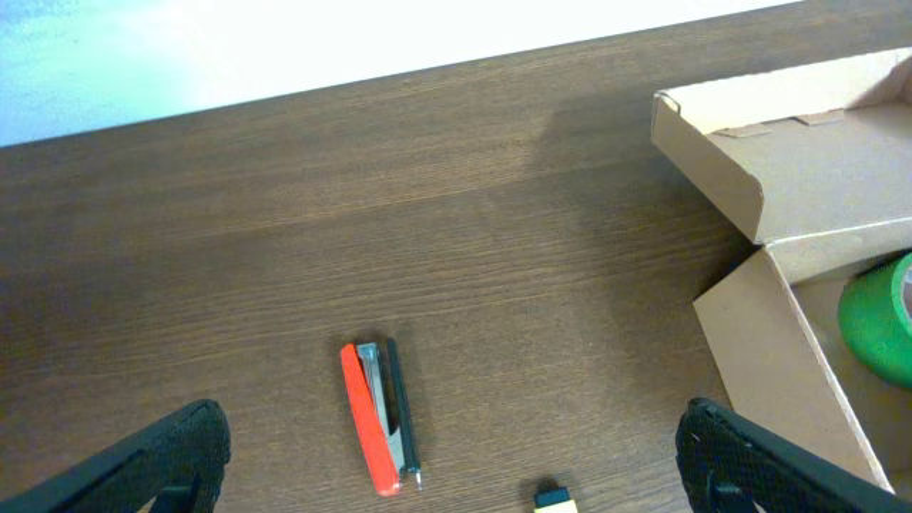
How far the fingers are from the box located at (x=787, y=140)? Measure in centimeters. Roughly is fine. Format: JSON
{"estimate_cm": 37}

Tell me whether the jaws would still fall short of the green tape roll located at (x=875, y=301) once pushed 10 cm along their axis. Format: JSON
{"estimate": true}

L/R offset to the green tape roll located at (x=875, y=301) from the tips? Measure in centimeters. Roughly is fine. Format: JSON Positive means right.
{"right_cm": 28}

